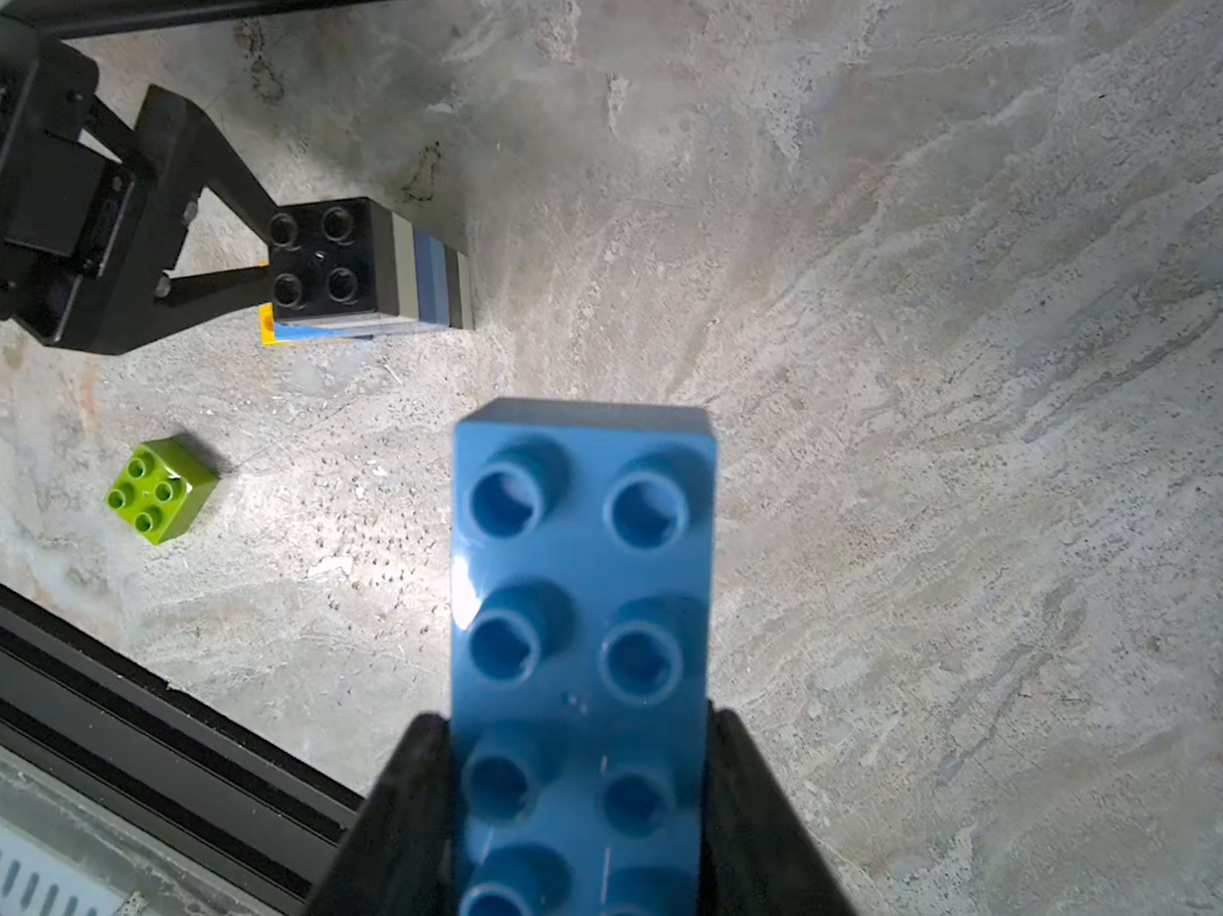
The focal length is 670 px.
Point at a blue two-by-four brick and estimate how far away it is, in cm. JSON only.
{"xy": [581, 484], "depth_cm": 7.4}
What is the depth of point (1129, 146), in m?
0.287
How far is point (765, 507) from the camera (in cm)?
30.3
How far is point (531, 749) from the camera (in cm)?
7.5
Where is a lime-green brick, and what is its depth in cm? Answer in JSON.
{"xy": [163, 484], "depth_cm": 30.1}
